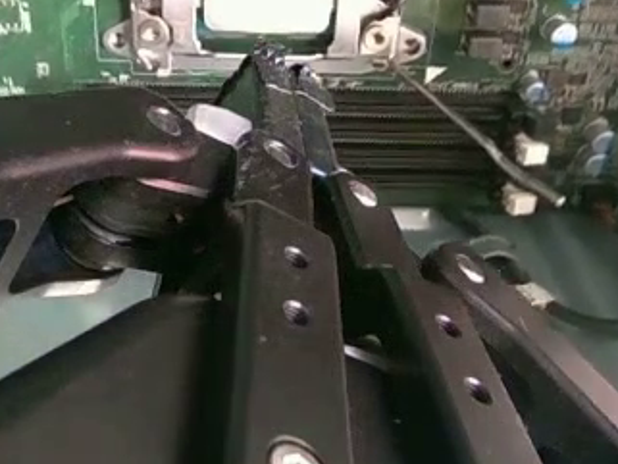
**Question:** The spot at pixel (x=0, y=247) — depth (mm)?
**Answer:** 90mm

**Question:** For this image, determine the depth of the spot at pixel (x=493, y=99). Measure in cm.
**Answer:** 25.8cm

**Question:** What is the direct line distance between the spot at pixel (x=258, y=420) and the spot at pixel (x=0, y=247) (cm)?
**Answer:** 4.2cm

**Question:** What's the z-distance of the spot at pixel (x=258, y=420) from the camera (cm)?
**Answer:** 6.7cm

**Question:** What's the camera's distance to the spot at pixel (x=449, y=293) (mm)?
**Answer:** 105mm

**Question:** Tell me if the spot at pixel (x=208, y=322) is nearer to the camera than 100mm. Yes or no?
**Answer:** yes

